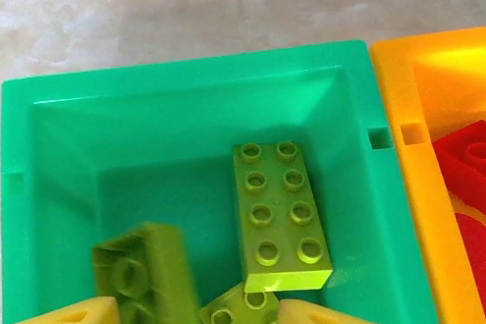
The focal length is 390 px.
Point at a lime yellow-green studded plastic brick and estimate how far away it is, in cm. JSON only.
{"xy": [283, 242], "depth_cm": 14.8}
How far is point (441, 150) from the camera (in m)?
0.182
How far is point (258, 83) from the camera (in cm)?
12.6
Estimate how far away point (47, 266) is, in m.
0.118
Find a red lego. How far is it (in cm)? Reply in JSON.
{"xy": [474, 154], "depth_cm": 18.1}
